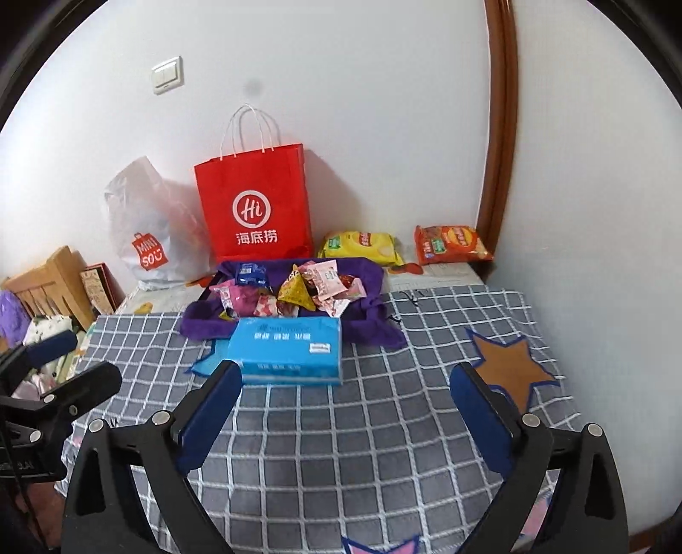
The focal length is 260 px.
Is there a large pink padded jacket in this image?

No

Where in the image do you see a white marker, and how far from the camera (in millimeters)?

Not in the image

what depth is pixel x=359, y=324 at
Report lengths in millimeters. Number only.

394

